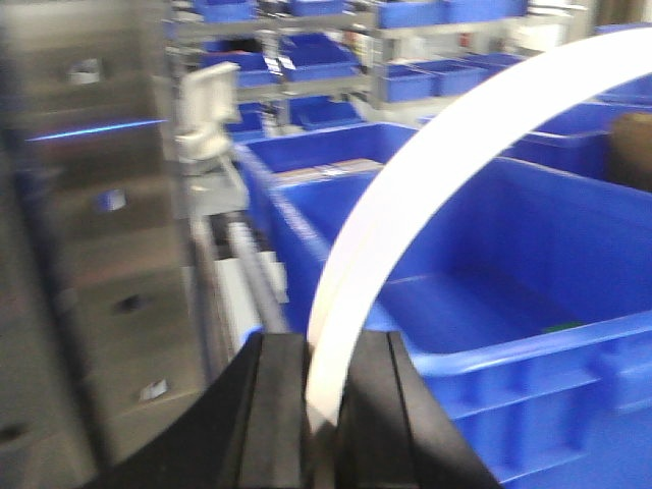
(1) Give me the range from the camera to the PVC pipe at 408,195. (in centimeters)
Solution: approximately 9.8 centimeters
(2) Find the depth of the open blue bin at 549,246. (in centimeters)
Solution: approximately 59.8 centimeters
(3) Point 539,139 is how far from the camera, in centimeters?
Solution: approximately 79.6 centimeters
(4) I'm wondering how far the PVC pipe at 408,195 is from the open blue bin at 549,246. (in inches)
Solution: approximately 22.2 inches
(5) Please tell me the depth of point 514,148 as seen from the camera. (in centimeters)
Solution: approximately 81.3 centimeters
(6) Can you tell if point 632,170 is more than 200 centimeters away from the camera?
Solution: nope
